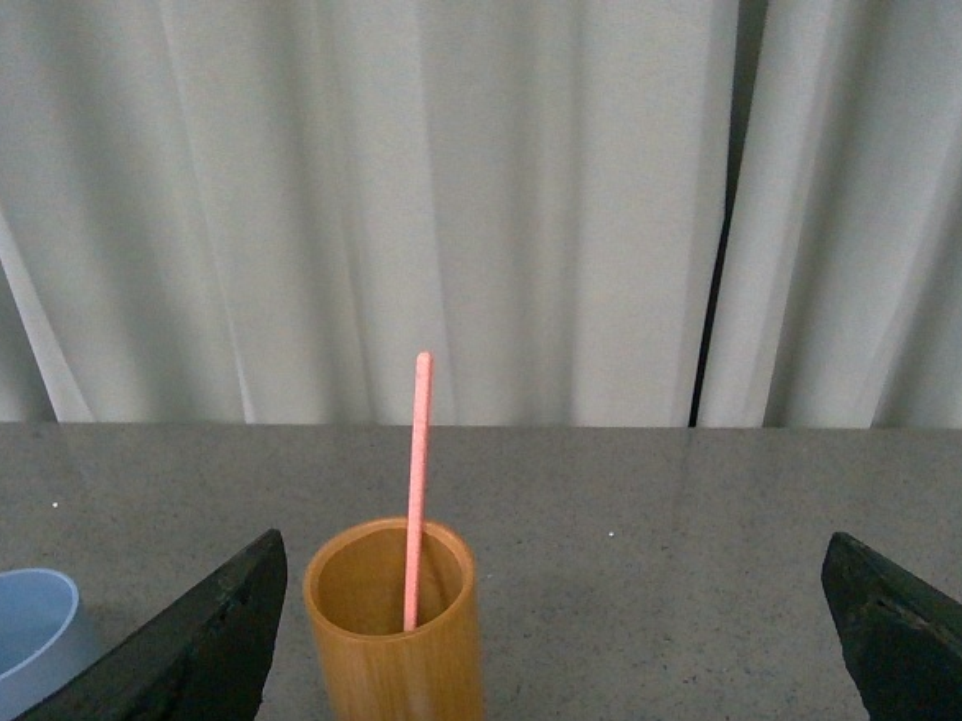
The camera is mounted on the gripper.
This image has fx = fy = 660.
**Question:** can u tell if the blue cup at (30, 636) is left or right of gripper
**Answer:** Left!

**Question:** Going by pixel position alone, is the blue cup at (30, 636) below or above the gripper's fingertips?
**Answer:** The blue cup at (30, 636) appears below the gripper's fingertips in the image.

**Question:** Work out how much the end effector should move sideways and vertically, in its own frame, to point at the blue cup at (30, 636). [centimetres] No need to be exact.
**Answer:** Move the gripper 26 centimetres to the left and 22 centimetres down.

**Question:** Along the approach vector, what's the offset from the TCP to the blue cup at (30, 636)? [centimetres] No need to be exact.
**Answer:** Estimated 16 centimetres.

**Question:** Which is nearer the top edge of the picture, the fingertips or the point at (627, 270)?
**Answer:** The point at (627, 270) is closer to the top edge than the fingertips.

